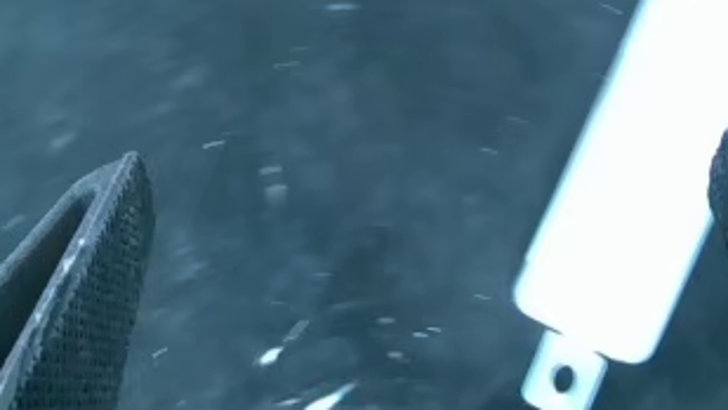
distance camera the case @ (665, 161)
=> around 8.3 inches
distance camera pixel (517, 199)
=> around 8.2 inches
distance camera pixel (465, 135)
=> around 8.2 inches
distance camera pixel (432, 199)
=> around 8.1 inches
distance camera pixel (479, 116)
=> around 8.3 inches
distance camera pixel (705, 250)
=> around 8.3 inches
